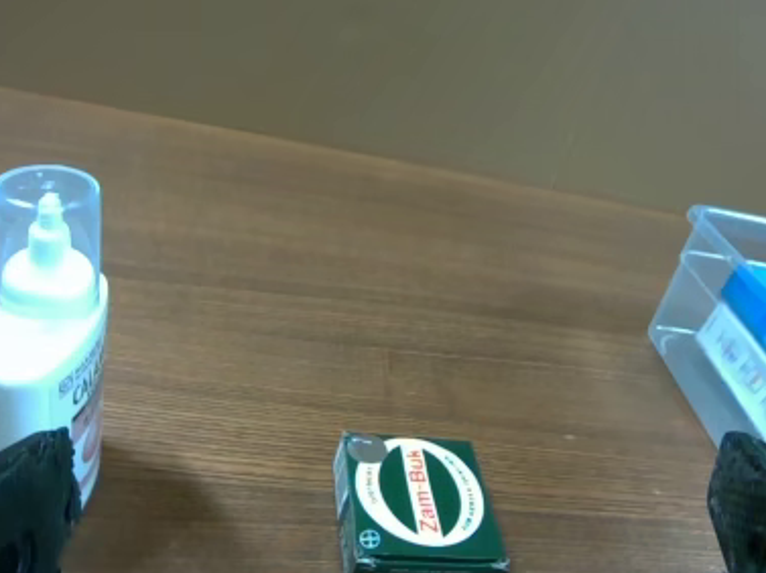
Input: Which way, right or left, should the bin at <701, 301> be shifted to be centred horizontally in the image?
A) left B) right
Output: A
Input: Does a forward translation of 0.2 m carry the gripper's fingertips past the point level with the bin at <701, 301>?
A) No B) Yes
Output: A
Input: Is the small green Zam-Buk box at <421, 511> out of reach for the gripper fingertips if they can only go 0.08 m in a straight line?
A) Yes B) No
Output: A
Input: For reaching the bin at <701, 301>, does the small green Zam-Buk box at <421, 511> go up or down in the picture?
A) up B) down
Output: A
